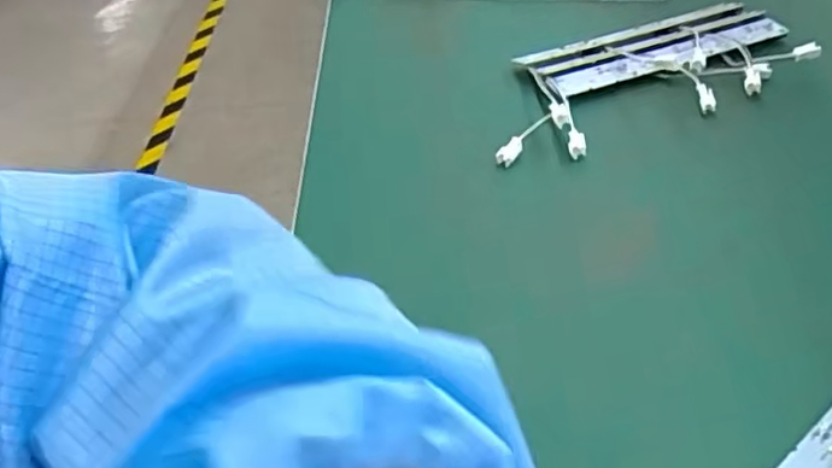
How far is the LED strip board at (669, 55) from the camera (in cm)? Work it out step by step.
Edge pixels: (555, 87), (785, 29)
True size ≈ 17.5 cm
Apparent size = √((785 − 555)² + (87 − 29)²) = 237 px
Focal length ≈ 740 px
Distance = focal length × true size / apparent size = 740 × 17.5 / 237 = 54.6 cm
